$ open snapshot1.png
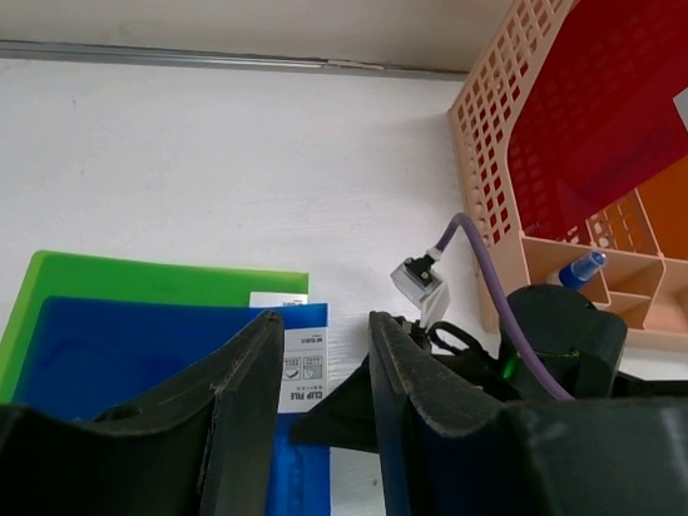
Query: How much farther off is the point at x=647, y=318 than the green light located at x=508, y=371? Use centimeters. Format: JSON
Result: {"result_cm": 22.7}
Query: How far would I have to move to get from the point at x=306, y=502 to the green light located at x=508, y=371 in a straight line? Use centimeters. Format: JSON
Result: {"result_cm": 18.1}
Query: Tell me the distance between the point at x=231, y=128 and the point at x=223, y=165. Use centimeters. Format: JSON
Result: {"result_cm": 5.7}
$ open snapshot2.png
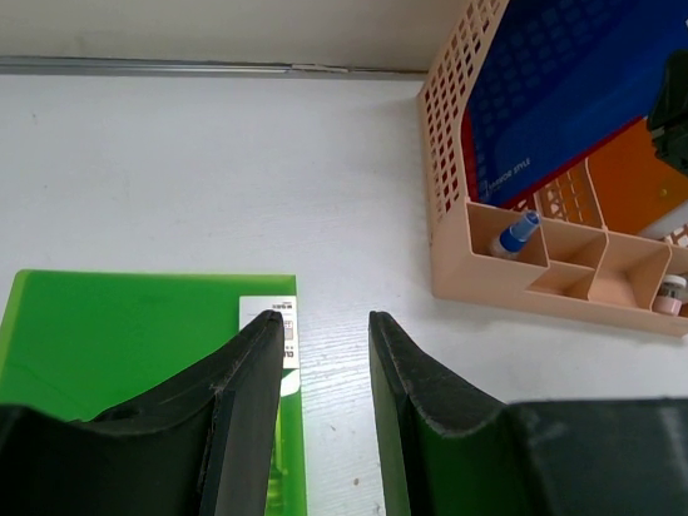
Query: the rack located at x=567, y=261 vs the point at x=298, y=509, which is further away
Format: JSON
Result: {"result": "rack located at x=567, y=261"}
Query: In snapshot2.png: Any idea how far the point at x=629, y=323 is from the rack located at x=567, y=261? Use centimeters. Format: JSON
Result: {"result_cm": 10.7}
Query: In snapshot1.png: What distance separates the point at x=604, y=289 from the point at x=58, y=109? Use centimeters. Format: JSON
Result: {"result_cm": 57.6}
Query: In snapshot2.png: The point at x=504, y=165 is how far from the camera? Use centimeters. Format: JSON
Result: {"result_cm": 52.4}
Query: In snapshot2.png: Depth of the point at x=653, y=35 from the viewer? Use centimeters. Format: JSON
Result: {"result_cm": 39.4}
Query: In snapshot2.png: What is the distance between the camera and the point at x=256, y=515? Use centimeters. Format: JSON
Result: {"result_cm": 10.4}
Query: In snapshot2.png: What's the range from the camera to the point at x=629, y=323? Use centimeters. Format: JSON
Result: {"result_cm": 55.0}
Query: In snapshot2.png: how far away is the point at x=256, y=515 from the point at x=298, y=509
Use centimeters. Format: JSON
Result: {"result_cm": 31.2}
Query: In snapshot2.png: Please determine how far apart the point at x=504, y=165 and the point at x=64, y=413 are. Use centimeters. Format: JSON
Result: {"result_cm": 47.0}
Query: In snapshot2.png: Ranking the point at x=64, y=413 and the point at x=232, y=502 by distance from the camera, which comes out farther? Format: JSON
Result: {"result": "point at x=64, y=413"}
